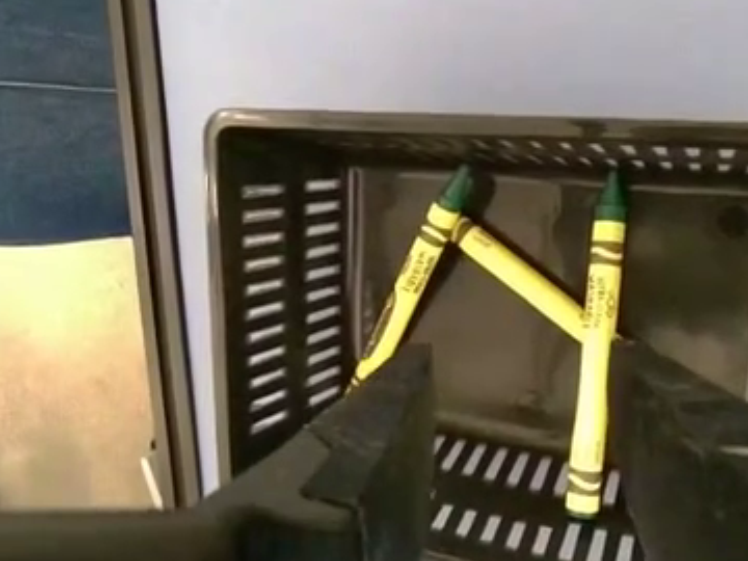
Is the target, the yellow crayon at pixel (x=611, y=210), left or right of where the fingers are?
Confirmed: right.
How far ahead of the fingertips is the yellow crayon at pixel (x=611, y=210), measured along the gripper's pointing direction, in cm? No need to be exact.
8 centimetres.
